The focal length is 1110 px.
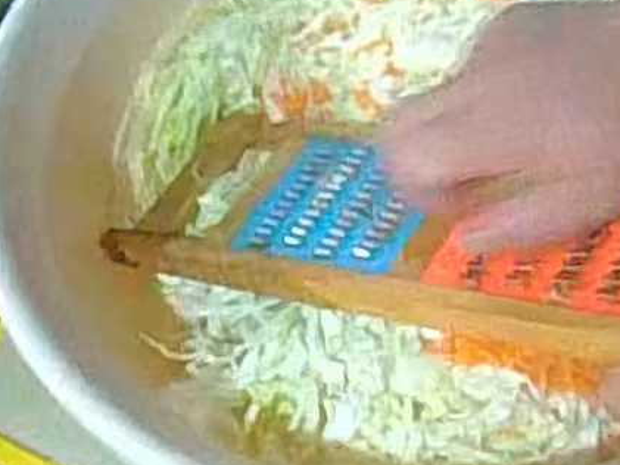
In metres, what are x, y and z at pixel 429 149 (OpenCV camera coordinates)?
(0.043, -0.029, 0.398)

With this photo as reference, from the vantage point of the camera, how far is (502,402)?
44.6 cm

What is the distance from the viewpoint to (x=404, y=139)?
406 millimetres

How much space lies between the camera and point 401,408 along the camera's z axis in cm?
46.2

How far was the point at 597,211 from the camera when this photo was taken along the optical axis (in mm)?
388

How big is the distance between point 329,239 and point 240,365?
0.07 metres

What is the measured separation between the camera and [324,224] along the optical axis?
0.49 metres

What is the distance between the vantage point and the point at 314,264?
47.0 cm

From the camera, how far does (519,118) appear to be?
1.283ft

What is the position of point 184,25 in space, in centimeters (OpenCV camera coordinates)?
(-6.5, -10.7, 59.6)

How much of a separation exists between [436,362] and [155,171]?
0.659 feet

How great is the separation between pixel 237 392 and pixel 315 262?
0.228 feet

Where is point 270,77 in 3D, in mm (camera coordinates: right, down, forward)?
(-19, -77, 563)

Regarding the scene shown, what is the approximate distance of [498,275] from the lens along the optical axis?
0.43 meters

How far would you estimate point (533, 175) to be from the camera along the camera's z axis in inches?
15.29
